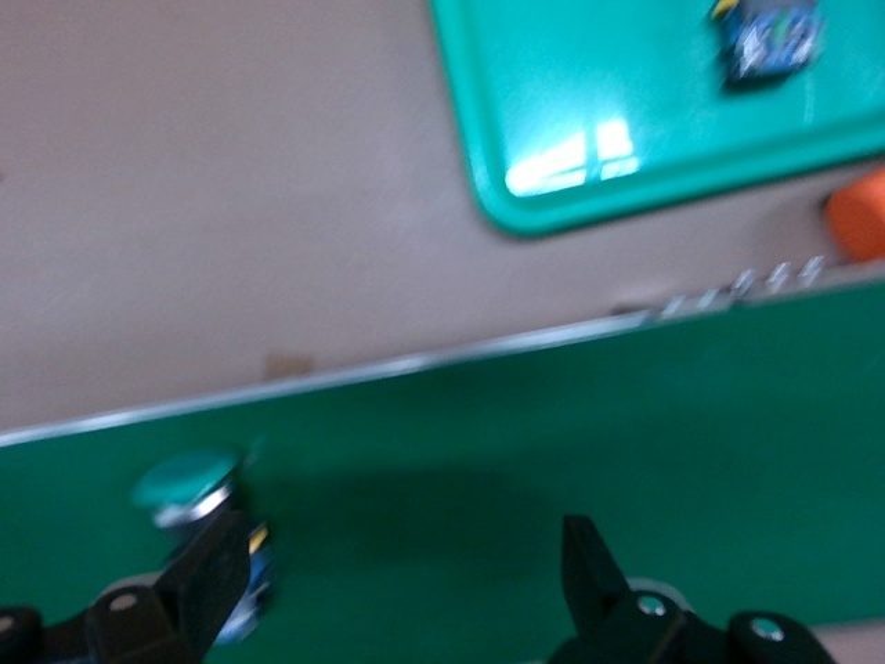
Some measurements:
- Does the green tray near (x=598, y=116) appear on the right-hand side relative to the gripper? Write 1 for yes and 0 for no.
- 1
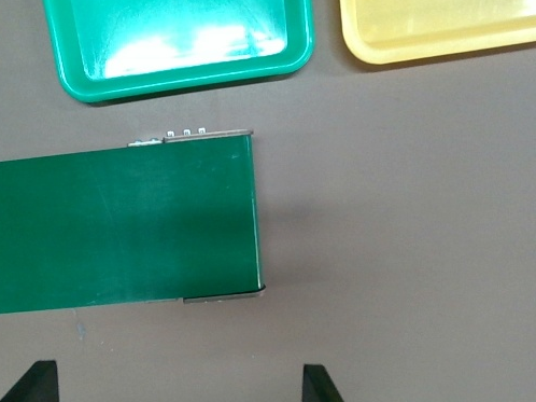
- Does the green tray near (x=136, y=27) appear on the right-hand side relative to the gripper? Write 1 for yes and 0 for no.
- 0
